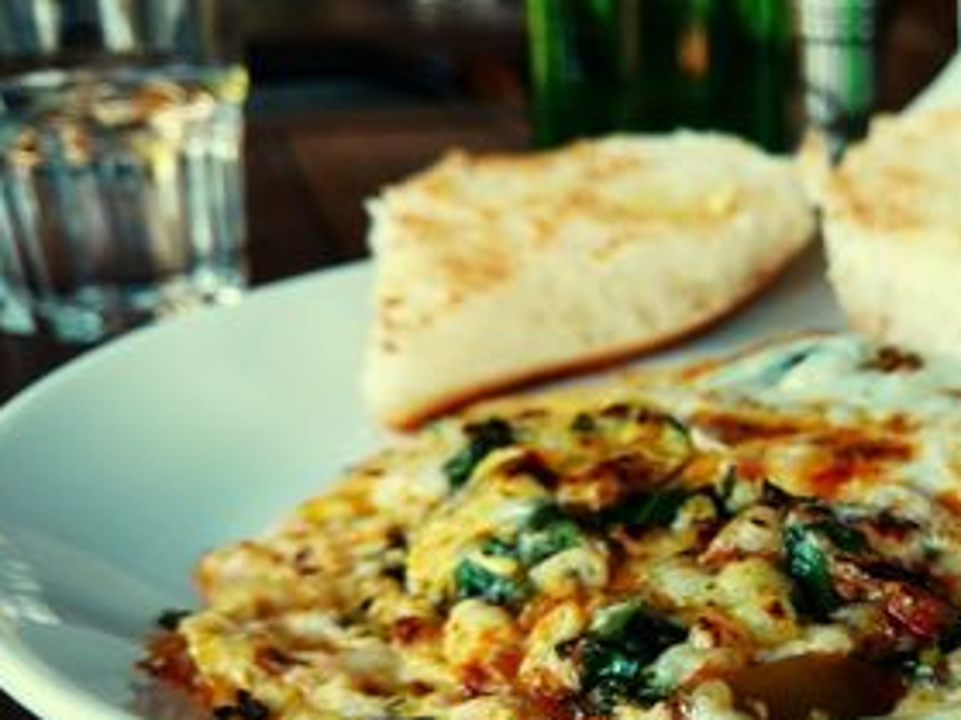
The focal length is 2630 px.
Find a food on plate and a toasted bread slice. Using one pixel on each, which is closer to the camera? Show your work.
Food on plate: pixel (862, 614), depth ~ 36.9 cm
Toasted bread slice: pixel (566, 260), depth ~ 53.5 cm
Compare the depths: 36.9 < 53.5
Answer: food on plate
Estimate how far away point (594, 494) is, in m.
0.405
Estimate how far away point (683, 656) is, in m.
0.361
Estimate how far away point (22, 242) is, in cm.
58.1
